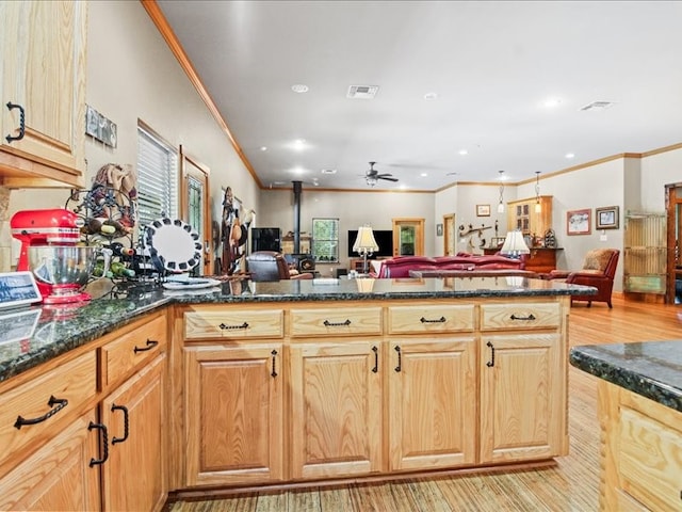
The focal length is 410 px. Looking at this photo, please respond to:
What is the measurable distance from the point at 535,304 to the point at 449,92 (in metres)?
3.35

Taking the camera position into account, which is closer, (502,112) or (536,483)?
(536,483)

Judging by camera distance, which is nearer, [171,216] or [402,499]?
[402,499]

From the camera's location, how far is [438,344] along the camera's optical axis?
1900 millimetres

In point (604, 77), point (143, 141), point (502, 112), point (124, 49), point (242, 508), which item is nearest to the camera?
point (242, 508)

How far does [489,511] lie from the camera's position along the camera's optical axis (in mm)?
1734

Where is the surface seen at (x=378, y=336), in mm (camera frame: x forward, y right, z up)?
(1861, 172, -367)

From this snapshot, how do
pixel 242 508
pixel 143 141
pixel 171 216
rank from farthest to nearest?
pixel 171 216
pixel 143 141
pixel 242 508

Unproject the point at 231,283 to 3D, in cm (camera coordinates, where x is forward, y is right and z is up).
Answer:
(236, -63, -16)

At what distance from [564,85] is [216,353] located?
15.0ft

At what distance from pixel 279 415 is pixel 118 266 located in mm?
1018

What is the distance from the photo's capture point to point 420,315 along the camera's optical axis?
1.88 meters

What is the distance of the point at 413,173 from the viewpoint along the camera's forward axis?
9.55 meters

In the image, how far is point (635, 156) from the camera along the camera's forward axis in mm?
7695

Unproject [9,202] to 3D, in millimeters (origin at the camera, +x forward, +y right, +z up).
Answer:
(1494, -1215, 197)

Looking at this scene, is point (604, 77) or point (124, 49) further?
point (604, 77)

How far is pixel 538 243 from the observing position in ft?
31.5

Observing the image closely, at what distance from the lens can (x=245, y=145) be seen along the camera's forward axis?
6.93 m

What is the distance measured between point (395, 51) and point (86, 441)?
364 cm

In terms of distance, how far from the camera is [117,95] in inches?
93.7

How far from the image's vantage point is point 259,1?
114 inches

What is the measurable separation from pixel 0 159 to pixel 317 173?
8.60 metres

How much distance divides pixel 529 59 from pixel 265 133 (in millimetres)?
3782
